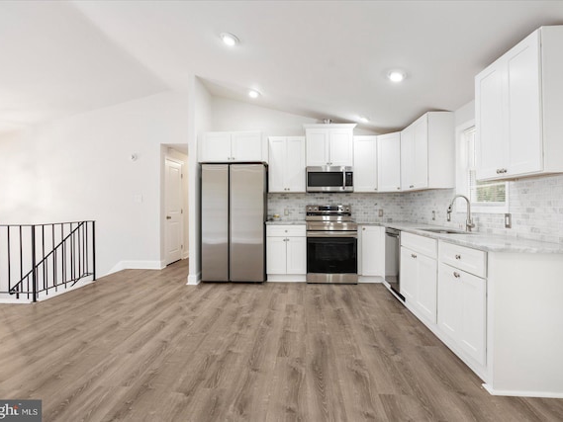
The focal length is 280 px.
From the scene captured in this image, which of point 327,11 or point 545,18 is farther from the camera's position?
point 327,11

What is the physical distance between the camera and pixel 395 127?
4574mm

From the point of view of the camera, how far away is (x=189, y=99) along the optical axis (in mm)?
4379

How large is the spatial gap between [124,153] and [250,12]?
13.1 feet

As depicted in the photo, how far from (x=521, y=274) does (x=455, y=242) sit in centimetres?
47

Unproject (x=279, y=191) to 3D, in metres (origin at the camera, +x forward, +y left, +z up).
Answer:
(4.65, 0.03, 0.33)

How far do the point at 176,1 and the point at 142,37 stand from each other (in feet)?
3.57

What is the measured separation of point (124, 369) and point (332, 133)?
4.00 m

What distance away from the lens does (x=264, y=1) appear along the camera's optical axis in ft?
7.83

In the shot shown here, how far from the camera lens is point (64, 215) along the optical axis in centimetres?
554

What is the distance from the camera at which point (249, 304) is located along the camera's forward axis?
3.41 metres

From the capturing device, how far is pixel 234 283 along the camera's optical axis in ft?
14.5

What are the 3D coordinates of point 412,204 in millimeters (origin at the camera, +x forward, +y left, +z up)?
(4619, -2219, 119)

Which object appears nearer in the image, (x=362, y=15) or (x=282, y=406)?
(x=282, y=406)

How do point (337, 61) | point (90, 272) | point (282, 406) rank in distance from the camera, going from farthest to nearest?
point (90, 272) > point (337, 61) > point (282, 406)

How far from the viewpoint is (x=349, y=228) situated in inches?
165

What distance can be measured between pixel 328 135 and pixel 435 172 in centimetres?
178

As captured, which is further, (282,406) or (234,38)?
(234,38)

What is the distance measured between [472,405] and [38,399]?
8.57 feet

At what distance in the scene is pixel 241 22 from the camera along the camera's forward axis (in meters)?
2.75

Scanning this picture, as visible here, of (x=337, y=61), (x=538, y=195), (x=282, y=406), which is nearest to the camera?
(x=282, y=406)

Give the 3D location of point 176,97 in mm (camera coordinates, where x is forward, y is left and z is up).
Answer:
(5268, 1964, 2142)

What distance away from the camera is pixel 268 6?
243 cm
